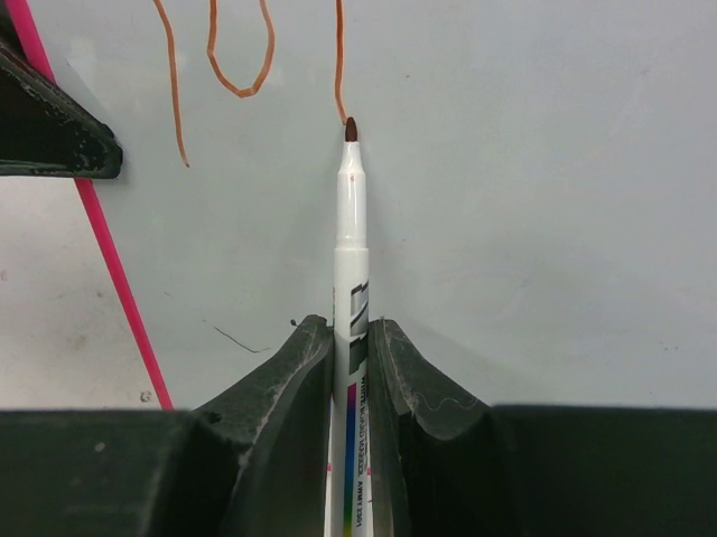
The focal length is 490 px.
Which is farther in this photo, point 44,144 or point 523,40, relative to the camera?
point 44,144

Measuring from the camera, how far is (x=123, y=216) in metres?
0.17

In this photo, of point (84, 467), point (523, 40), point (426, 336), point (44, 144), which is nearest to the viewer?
point (84, 467)

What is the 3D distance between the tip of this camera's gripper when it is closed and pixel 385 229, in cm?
3.3

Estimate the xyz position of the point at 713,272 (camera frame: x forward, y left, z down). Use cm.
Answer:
(15.0, -11.1, 0.1)

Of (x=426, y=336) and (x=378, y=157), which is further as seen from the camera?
(x=426, y=336)

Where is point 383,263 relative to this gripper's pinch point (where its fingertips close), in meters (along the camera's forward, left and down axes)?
(0.012, -0.011, -0.020)

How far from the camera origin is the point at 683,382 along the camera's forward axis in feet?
0.58

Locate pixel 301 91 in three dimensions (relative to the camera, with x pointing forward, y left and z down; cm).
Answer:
(13.2, 1.5, -4.8)

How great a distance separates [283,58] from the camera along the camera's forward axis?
0.418 ft

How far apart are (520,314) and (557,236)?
0.107ft

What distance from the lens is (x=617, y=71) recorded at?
11.9cm

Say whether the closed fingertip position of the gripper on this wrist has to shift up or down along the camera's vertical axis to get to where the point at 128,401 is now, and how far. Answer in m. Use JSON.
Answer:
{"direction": "down", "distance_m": 0.060}

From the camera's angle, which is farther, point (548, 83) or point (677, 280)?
point (677, 280)

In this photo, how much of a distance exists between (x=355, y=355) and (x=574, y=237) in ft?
0.25

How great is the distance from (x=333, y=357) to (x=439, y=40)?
8.6 cm

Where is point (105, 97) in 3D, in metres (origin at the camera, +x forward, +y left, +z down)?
(0.140, 0.073, -0.050)

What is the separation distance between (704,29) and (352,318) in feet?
0.36

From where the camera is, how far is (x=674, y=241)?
0.14 m

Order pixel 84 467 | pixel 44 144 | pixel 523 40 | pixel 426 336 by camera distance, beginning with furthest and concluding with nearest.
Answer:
1. pixel 426 336
2. pixel 44 144
3. pixel 523 40
4. pixel 84 467

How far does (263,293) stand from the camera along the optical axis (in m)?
0.18

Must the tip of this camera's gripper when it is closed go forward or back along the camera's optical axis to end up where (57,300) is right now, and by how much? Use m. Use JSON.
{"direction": "forward", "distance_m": 0.163}

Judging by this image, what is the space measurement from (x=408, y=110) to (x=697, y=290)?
110 millimetres

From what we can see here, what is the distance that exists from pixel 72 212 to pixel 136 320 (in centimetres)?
19.2

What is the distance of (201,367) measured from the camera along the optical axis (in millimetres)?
208

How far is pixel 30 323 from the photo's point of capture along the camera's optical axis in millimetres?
307

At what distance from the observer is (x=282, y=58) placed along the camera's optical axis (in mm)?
128
